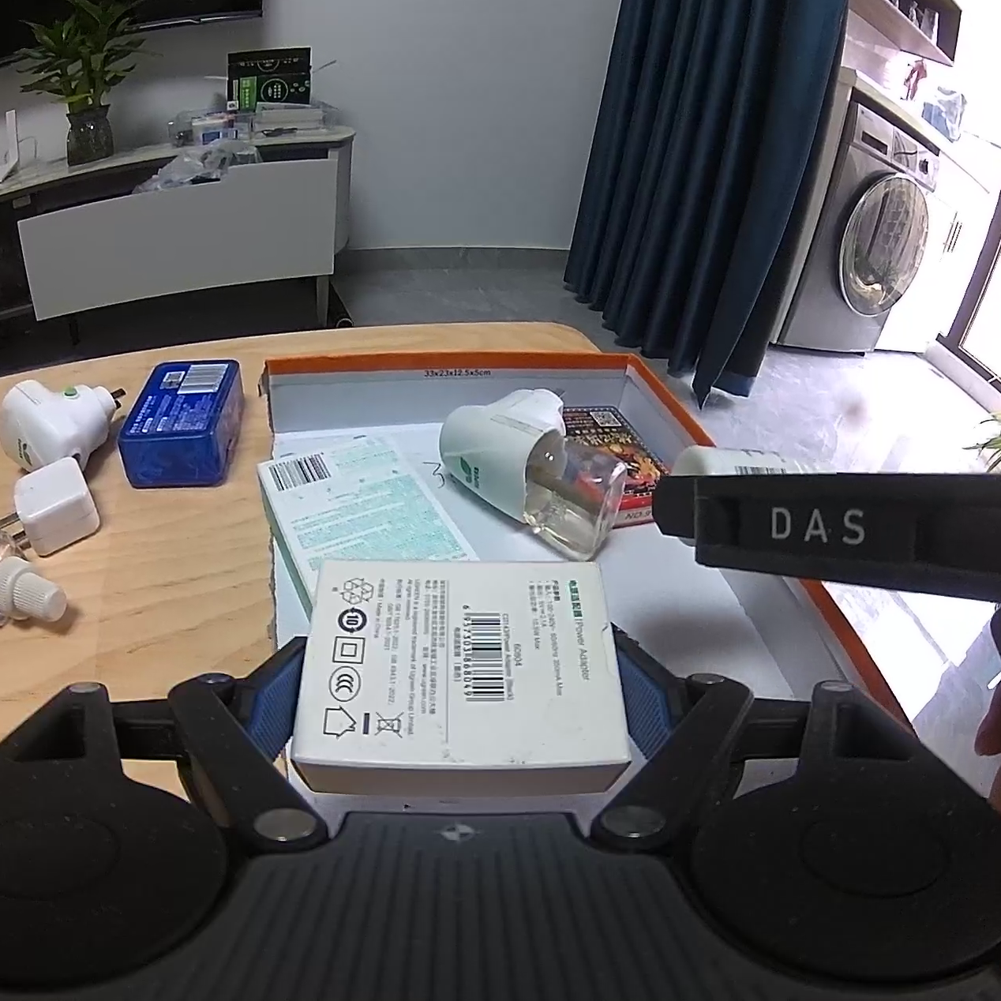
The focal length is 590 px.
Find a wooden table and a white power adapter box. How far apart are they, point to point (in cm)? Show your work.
Wooden table: at (71, 647), depth ≈ 21.2 cm
White power adapter box: at (460, 661), depth ≈ 13.1 cm
Gap in the image plane ≈ 17.2 cm
Depth gap = 21.2 − 13.1 = 8.1 cm
Total distance = √(gap in the image plane² + depth gap²) = √(17.2² + 8.1²) = 19.0 cm
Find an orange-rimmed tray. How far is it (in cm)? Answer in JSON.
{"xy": [447, 366], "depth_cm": 33.0}
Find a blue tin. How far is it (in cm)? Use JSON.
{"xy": [182, 420], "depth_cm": 28.3}
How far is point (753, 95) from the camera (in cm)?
82.7
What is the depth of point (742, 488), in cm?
10.1
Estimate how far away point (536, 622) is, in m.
0.139
